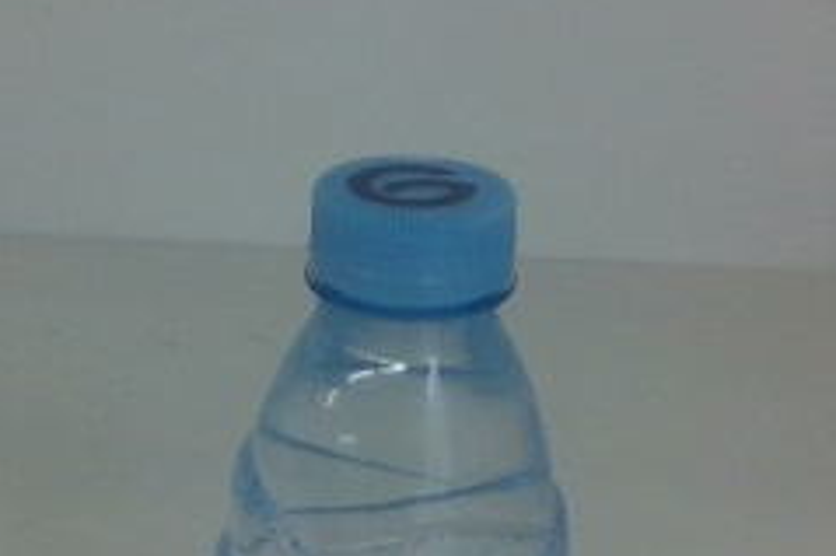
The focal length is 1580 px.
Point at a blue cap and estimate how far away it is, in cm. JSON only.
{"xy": [414, 218], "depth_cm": 22.8}
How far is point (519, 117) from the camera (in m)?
0.623
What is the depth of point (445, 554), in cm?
23.9
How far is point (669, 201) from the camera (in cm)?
63.9
